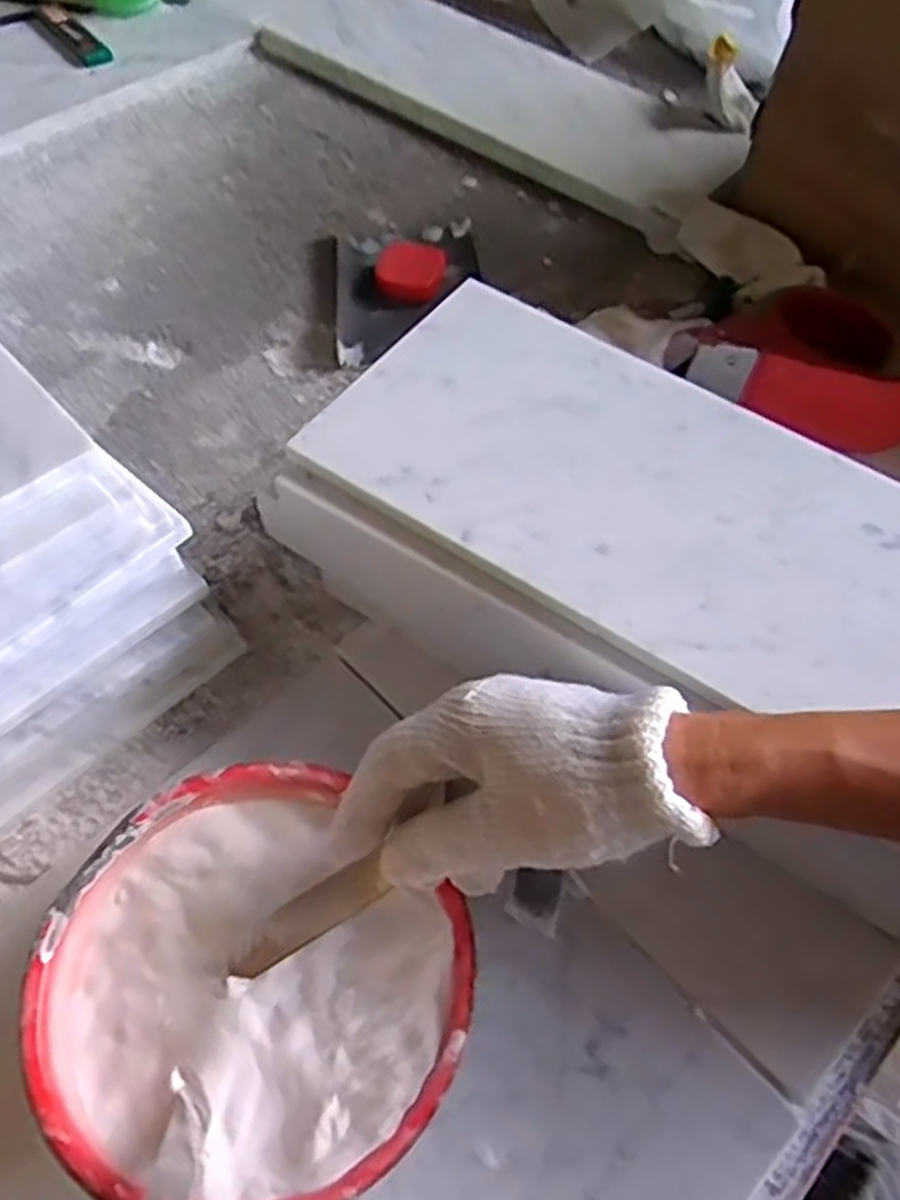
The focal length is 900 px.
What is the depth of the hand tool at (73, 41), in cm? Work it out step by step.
Edges: (36, 6), (102, 66)
Actual size parallel to the image plane ≈ 8.2 cm
Apparent size = √((102 - 36)² + (66 - 6)²) = 89 px
Depth = focal length · actual size / apparent size = 900 · 8.2 / 89 = 82.9 cm
